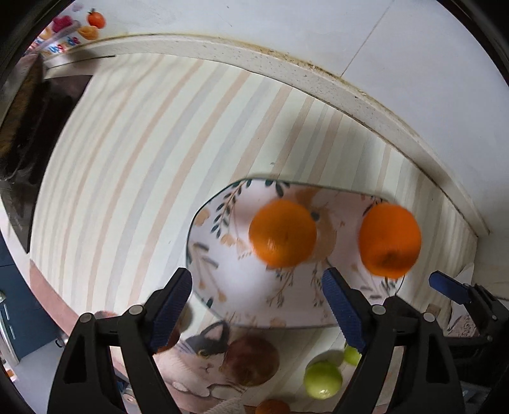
From where this photo was taken, how far away is the floral plate seen at (246, 292) in centimeters? Roughly is fine. Answer in JSON.
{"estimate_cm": 21}
Give me the range from the camera to the orange seen at (282, 229). Report lengths in centimeters. Roughly is fine. Answer in JSON.
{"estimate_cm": 16}
width of the orange seen at (282, 229) in centimeters? Roughly is fine. Answer in JSON.
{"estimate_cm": 6}
Give me the direct distance from the floral plate seen at (246, 292) to the orange seen at (282, 229). Report lengths in centimeters. Roughly is fine. Answer in JSON.
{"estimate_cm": 9}
